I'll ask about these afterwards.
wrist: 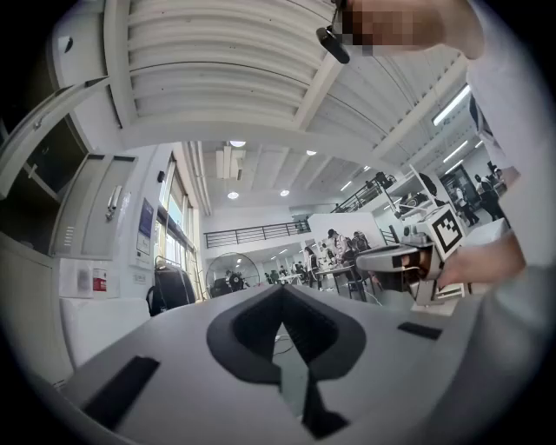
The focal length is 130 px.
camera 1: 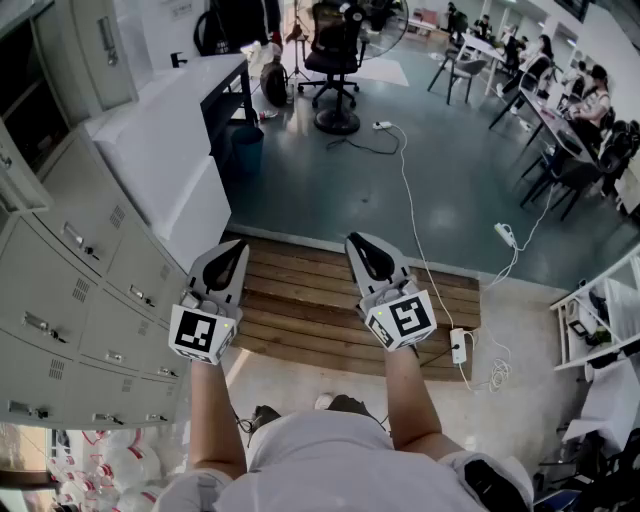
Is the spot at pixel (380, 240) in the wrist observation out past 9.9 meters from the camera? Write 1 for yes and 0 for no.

0

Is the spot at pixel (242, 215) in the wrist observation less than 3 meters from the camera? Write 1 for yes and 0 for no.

0

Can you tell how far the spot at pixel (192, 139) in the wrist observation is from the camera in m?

The camera is 1.04 meters from the spot at pixel (192, 139) in the wrist observation.

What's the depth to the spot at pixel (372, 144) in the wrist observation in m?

Around 2.08 meters.

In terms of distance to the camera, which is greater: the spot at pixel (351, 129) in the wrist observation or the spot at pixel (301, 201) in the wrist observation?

I'd go with the spot at pixel (301, 201) in the wrist observation.

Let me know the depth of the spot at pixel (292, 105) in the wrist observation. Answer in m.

I'd say 1.26 meters.

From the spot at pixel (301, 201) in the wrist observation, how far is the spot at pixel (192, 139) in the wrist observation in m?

Somewhere around 7.04 meters.

